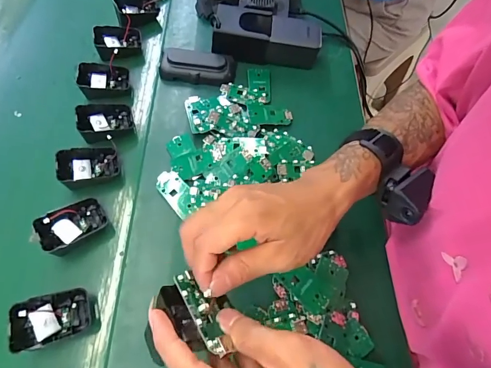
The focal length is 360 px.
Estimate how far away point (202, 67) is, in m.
0.51
